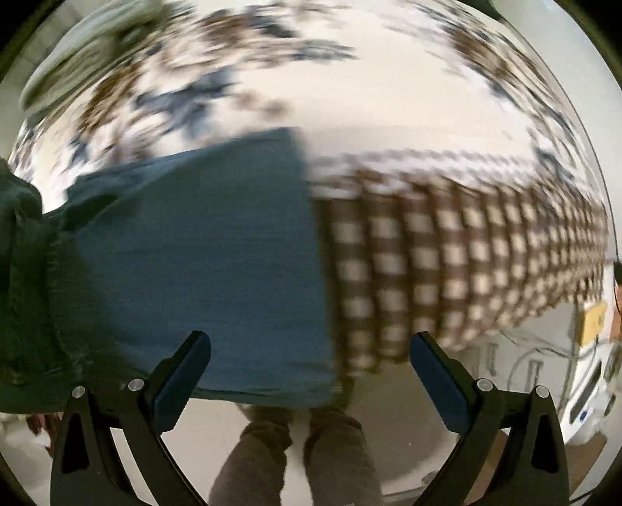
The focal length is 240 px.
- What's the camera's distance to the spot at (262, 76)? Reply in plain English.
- Maybe 21.9 cm.
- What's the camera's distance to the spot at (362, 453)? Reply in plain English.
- Maybe 50.7 cm.
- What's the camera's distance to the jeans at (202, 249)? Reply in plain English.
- Maybe 19.2 cm.
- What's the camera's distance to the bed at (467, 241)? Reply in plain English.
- Maybe 21.9 cm.
